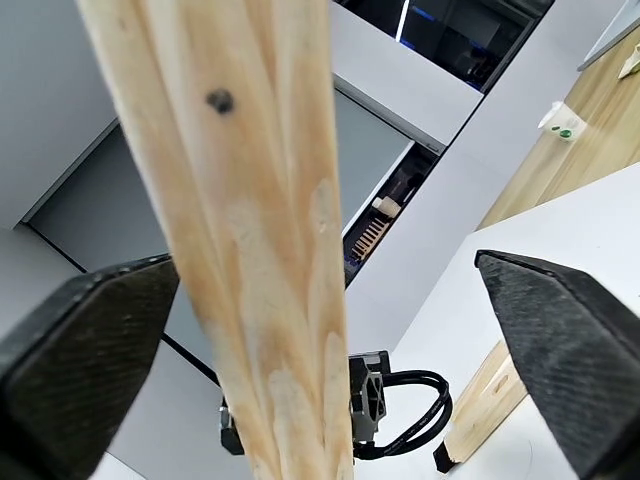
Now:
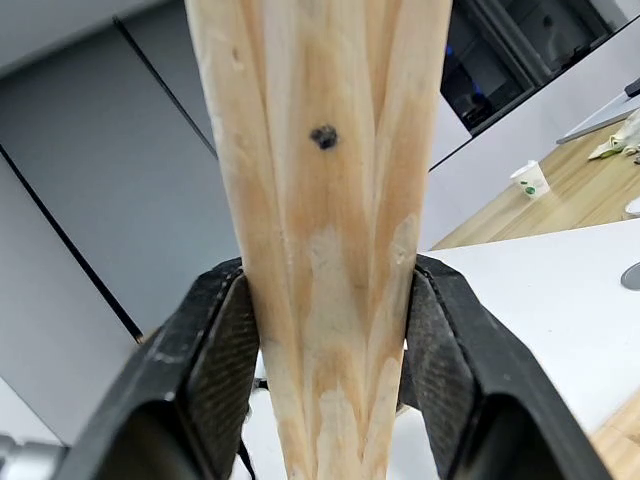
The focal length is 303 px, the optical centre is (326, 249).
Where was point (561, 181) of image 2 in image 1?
[597, 112]
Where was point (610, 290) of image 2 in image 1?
out of view
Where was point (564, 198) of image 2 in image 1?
[607, 130]
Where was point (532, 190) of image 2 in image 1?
[568, 133]
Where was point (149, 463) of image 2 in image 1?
on the gripper
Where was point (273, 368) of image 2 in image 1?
on the gripper
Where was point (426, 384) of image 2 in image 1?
on the gripper
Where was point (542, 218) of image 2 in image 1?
[590, 160]
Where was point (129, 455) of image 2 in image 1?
on the gripper
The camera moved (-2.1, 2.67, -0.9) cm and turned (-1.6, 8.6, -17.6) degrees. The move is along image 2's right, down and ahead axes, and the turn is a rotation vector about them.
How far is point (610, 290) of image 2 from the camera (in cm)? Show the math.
In image 1: out of view, so can't triangulate
Depth by eye ≈ 33.7 cm
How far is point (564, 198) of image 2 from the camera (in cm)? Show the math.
In image 1: (607, 130)
Lens distortion: small
With the camera's turn undone = (607, 130) rotated by (1.6, -8.6, 17.6) degrees = (554, 209)
Parallax in y = 209 - 198 = 11 px
Pixels from centre = 209 - 249 = -40 px
Depth = (focal length × move down - pixels from centre × move ahead) / parallax = (303 × 2.67 - (-40) × (-0.9)) / 11 = (809.01 - 36) / 11 = 773.01 / 11 = 70.3 cm
